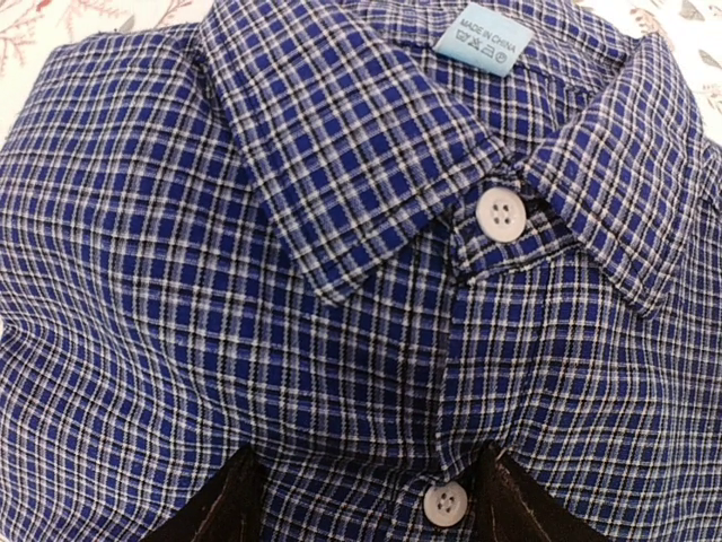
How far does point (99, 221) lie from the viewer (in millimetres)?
80

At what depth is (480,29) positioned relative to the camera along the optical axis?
8.3cm

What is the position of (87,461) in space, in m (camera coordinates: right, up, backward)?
(-0.081, -0.056, -0.083)

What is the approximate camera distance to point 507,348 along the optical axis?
84 mm

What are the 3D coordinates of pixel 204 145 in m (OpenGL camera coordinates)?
(-0.039, 0.030, -0.086)

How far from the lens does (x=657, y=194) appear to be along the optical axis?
0.277ft

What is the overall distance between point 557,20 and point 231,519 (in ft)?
0.565

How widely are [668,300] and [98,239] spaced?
156 mm

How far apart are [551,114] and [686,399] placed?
0.092 meters

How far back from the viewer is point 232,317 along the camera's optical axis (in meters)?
0.083

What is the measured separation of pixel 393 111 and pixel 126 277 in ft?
0.238

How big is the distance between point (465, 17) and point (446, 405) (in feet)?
0.316

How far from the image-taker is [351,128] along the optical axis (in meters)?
0.080

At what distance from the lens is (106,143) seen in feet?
0.272

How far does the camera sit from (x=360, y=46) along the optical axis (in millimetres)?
80

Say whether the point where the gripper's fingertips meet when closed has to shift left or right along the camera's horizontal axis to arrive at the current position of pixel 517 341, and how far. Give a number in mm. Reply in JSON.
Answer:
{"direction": "right", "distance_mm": 35}

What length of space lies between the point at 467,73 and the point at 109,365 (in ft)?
0.416

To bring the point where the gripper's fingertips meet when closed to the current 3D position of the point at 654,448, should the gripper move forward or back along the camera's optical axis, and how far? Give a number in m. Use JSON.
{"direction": "back", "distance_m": 0.019}

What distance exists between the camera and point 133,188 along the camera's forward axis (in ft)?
0.265

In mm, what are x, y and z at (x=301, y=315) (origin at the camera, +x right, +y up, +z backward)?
(-14, -10, -85)

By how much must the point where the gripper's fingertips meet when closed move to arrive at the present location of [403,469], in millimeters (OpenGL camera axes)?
(9, 3, 7)

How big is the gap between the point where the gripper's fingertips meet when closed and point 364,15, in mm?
126
